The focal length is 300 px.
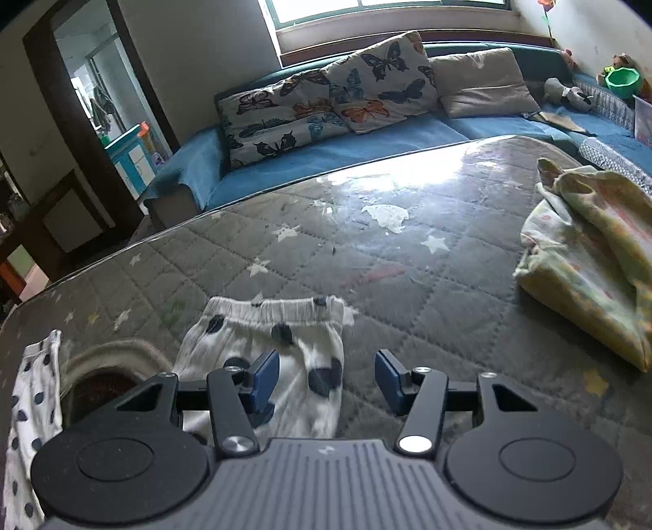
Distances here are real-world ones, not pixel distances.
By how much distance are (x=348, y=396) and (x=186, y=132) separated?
6.527 feet

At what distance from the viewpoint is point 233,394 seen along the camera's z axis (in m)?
0.078

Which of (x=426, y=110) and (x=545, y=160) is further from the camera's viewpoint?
(x=426, y=110)

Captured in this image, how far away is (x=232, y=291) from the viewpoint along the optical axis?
265 mm

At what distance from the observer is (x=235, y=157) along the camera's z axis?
4.459 ft

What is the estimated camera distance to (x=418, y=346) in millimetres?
184

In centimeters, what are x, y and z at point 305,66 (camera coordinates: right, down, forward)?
(-11.2, -118.4, 133.5)

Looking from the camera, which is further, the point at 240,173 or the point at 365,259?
the point at 240,173

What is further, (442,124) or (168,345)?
(442,124)

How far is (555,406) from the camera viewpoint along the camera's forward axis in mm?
128

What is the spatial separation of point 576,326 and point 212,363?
263 mm

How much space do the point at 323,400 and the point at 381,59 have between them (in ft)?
5.364

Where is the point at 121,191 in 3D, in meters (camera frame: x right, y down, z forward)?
(-1.698, -0.773, 2.010)

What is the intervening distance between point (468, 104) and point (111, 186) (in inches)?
100.27

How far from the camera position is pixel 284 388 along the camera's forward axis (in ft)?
0.619

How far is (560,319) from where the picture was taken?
0.161 metres

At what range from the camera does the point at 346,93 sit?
1.326 m

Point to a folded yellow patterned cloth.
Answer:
(590, 252)
